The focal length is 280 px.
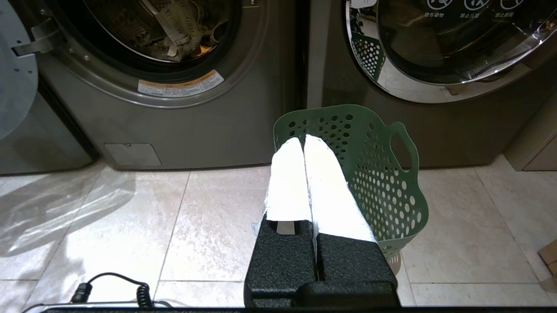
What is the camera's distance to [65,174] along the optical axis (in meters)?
1.038

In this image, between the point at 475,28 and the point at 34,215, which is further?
the point at 34,215

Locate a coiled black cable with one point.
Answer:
[143, 295]

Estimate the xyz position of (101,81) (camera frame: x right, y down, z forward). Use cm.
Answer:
(-48.9, -20.1, 76.6)

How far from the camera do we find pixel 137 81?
78.7 cm

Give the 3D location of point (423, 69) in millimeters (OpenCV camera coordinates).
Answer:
(365, -216, 710)

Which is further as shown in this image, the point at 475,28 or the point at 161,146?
the point at 161,146

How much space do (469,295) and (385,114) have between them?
526 millimetres

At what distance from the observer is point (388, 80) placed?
71.6 centimetres

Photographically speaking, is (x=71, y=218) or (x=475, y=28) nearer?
(x=475, y=28)

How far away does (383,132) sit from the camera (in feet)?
2.274

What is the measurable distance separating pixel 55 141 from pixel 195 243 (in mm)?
593

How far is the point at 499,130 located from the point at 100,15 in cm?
120.9

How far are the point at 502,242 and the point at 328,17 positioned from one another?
0.808m

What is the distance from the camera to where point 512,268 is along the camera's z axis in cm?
76.2

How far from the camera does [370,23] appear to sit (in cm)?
62.0

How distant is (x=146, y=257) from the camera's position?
809 mm

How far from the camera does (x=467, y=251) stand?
0.798 metres
